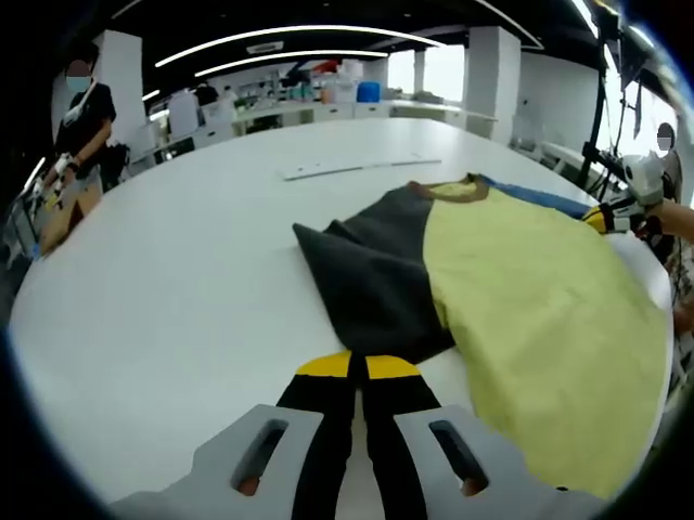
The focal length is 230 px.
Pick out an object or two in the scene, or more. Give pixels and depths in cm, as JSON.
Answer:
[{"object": "large white table", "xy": [184, 282], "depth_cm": 16.8}, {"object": "thin pale strip", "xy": [358, 166], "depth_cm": 36.1}, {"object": "charcoal sleeve", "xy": [369, 282], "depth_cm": 14.1}, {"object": "colour-block shirt", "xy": [510, 282], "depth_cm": 15.9}]

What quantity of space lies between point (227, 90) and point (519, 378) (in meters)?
6.962

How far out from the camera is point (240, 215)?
252 mm

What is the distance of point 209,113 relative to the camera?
1.475 m

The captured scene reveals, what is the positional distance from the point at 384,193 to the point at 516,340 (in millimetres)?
228

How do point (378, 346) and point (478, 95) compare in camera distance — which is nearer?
point (378, 346)

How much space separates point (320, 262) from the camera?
0.521ft

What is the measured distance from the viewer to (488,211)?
0.812ft

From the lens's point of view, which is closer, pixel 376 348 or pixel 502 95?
pixel 376 348

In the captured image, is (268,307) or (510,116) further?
(510,116)

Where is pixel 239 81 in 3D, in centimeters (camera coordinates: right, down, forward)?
(-311.5, -460.8, 419.5)

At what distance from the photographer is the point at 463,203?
0.259m

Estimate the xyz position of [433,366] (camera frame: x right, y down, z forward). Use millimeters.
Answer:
(45, 65, 118)

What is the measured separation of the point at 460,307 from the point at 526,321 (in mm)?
57

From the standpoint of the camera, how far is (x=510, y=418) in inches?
3.16

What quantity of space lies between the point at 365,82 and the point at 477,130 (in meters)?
2.340

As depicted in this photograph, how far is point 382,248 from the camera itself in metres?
0.193

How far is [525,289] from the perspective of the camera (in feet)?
0.496
